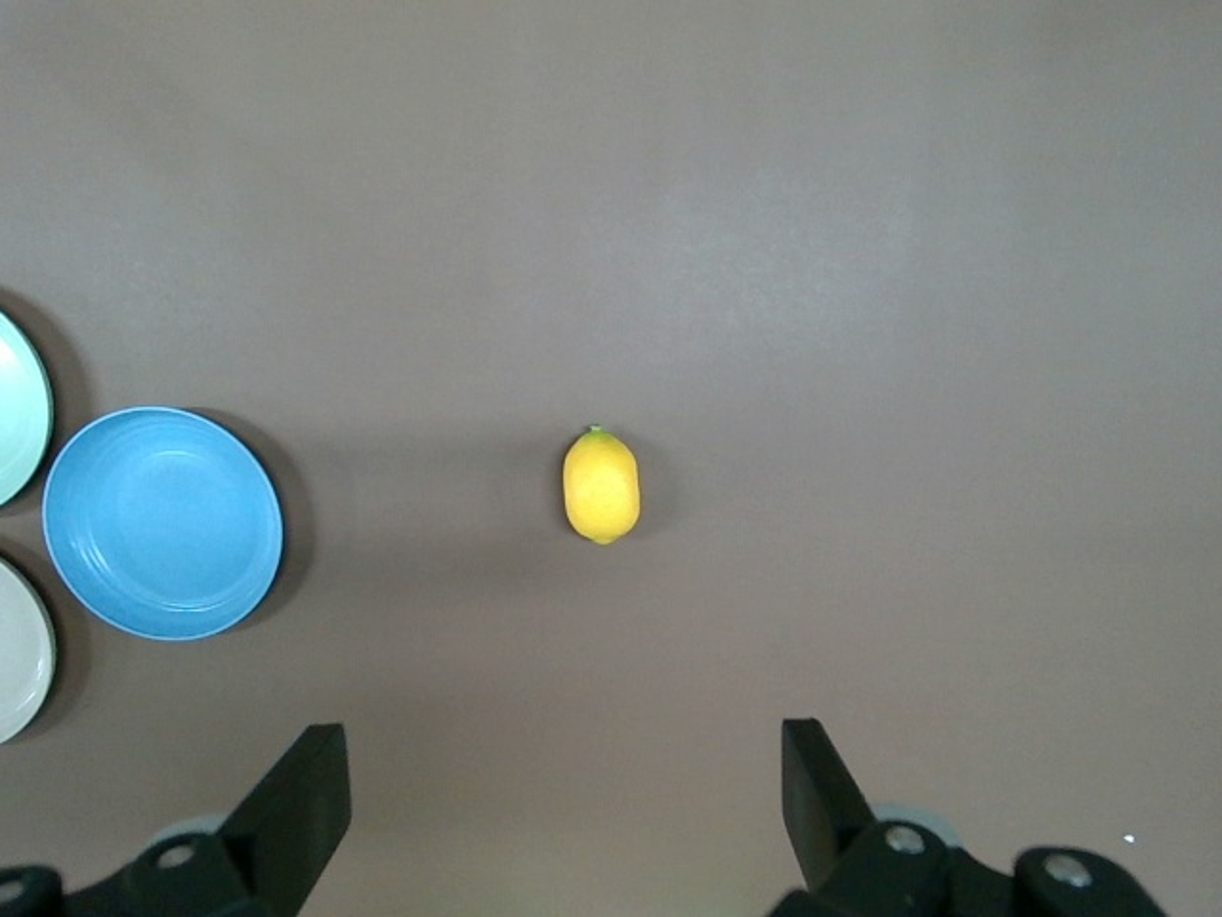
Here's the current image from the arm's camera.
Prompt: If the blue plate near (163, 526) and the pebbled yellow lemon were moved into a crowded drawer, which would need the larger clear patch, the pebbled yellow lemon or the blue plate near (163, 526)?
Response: the blue plate

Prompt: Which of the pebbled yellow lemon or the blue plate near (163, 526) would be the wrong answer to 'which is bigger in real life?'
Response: the pebbled yellow lemon

